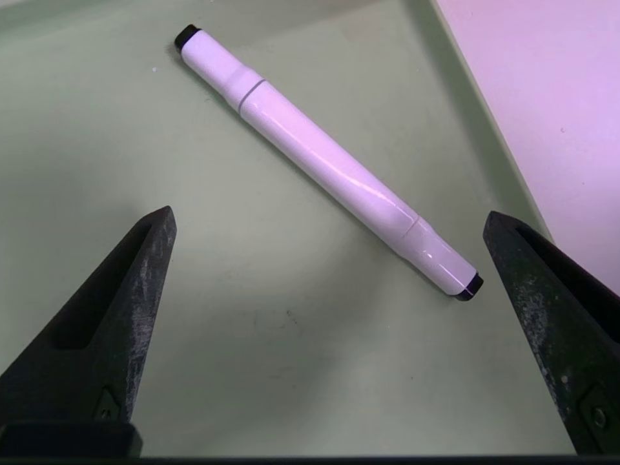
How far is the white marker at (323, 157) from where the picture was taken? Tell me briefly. Estimated at 6 in.
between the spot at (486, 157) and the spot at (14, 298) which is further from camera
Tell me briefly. The spot at (486, 157) is farther.
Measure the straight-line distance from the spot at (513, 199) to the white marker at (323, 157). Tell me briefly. I'd say 3 in.
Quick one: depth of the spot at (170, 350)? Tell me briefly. Close to 6 in.
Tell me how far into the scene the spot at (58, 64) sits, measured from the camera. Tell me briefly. It's about 6 in away.
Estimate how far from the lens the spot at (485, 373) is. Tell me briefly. The spot at (485, 373) sits about 7 in away.
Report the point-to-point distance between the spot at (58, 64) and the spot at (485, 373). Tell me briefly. About 8 in, straight-line.
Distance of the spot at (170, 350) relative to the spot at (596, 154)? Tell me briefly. My estimate is 8 in.
